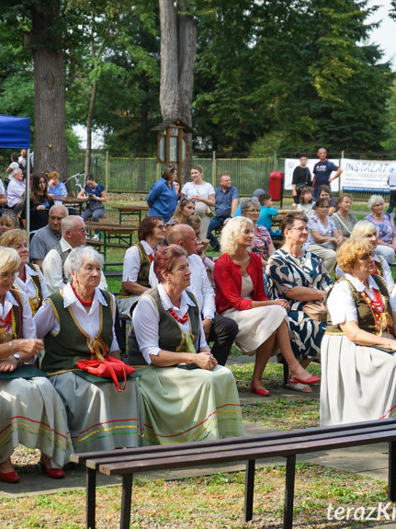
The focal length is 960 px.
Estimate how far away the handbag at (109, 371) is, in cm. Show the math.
Opposite edges: (78, 360), (125, 388)
Actual size ≈ 32.5 cm
Size in pixels = √((125 - 78)² + (388 - 360)²) = 55 px
Depth = focal length · actual size / size in pixels = 960 · 32.5 / 55 = 567.3 cm
